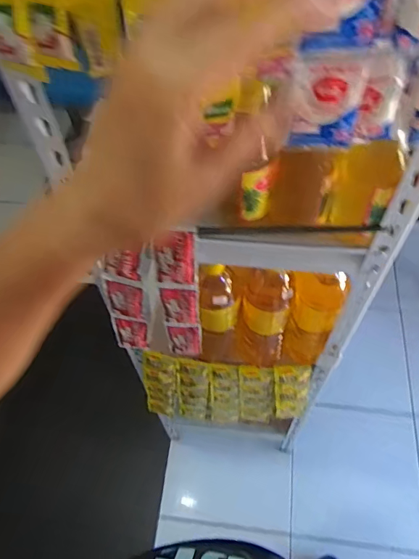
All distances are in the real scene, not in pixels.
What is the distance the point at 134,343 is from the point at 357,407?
978 millimetres

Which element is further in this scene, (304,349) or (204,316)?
(304,349)

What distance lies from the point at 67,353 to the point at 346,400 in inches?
35.86

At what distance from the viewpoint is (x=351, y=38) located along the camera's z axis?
288mm

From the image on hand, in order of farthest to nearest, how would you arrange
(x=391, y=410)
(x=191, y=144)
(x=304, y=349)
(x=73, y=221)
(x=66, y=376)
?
(x=391, y=410) → (x=66, y=376) → (x=304, y=349) → (x=73, y=221) → (x=191, y=144)

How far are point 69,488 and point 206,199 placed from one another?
1174mm

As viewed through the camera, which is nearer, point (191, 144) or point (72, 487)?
point (191, 144)

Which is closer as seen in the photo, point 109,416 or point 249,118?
point 249,118

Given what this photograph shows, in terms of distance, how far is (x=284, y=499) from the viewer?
1359mm

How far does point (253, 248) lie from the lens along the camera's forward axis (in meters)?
0.56

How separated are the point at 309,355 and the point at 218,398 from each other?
248 mm

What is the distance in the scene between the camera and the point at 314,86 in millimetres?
324

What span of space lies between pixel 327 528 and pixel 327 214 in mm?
1163

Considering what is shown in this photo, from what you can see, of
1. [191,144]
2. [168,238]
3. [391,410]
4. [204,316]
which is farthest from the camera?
[391,410]

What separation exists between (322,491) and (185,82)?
4.688 ft

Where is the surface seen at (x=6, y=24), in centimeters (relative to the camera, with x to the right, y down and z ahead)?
(-14.4, -18.1, 31.2)

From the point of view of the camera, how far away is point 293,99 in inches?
13.12

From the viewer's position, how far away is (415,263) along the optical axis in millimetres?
1646

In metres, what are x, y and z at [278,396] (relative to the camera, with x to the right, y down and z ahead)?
(0.140, 0.238, 0.900)

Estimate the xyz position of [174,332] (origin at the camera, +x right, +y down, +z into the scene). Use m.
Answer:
(-0.058, 0.088, 0.729)

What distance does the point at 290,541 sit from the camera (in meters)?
1.29

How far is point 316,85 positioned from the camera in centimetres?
32.4

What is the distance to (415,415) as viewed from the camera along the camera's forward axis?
1441 mm
